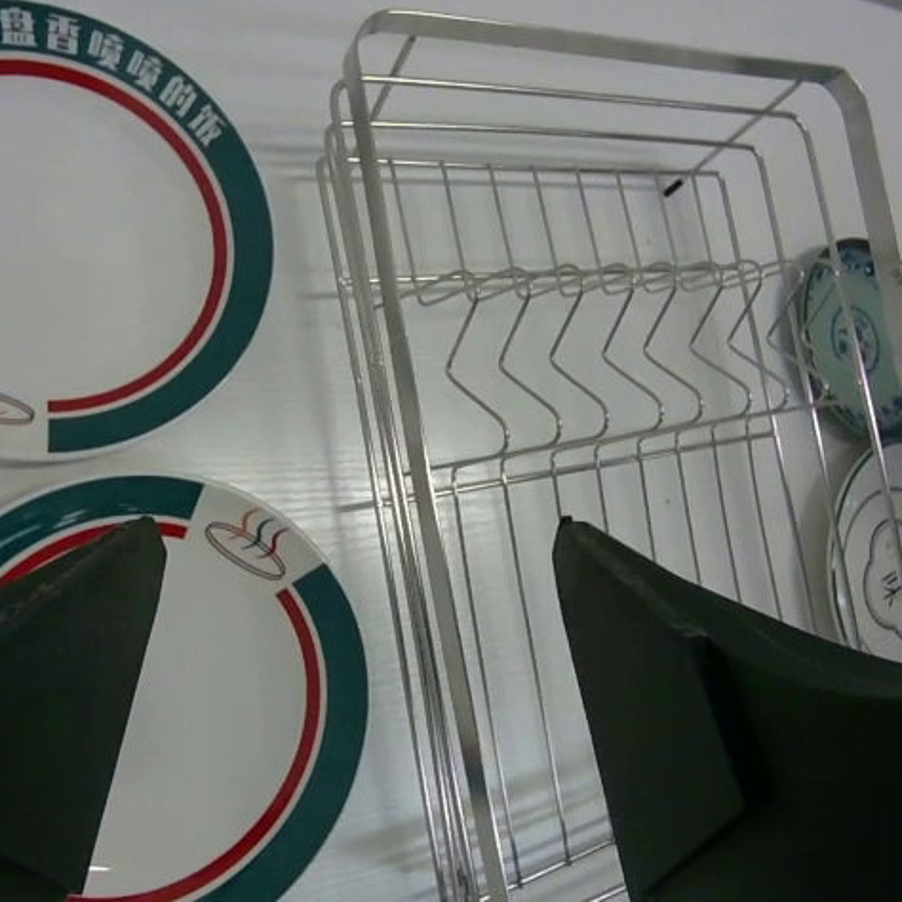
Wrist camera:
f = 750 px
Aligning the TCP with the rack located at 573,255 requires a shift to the right.
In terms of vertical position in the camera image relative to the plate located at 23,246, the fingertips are further down.
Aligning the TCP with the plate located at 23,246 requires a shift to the left.
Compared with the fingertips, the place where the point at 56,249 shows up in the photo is higher.
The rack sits 45 centimetres from the camera.
